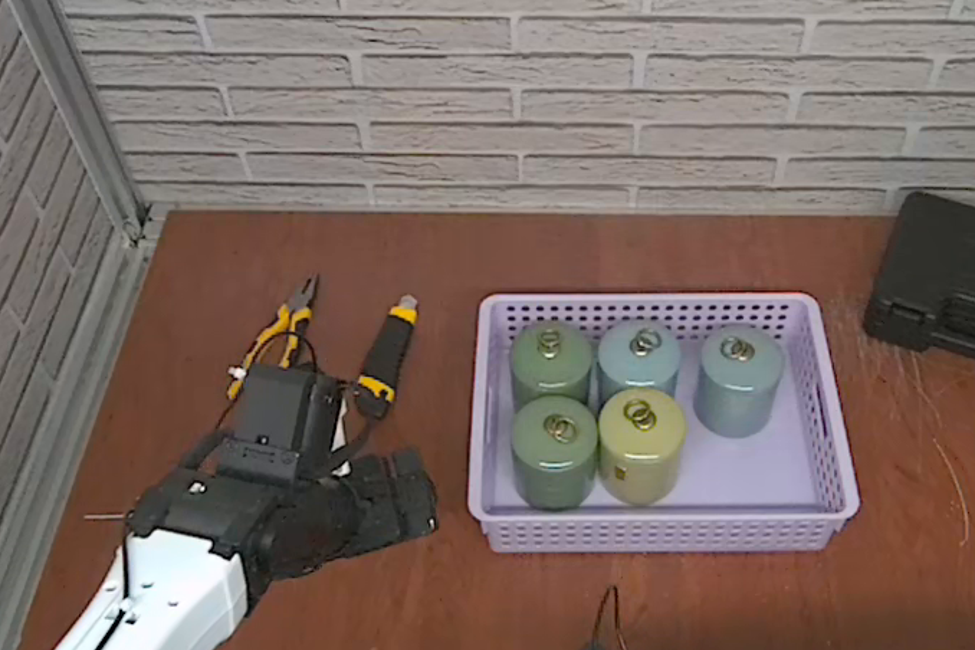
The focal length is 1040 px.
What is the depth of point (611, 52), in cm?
109.9
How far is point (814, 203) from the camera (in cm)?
126.3
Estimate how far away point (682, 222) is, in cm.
123.7
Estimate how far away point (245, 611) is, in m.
0.574
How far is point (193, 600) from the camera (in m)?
0.529
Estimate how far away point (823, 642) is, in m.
0.908
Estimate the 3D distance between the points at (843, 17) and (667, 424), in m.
0.462
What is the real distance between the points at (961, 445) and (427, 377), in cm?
54.6
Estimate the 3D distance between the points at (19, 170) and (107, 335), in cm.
20.7
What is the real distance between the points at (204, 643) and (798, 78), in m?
0.842
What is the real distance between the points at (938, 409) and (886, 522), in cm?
14.9
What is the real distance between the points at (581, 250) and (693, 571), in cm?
41.5
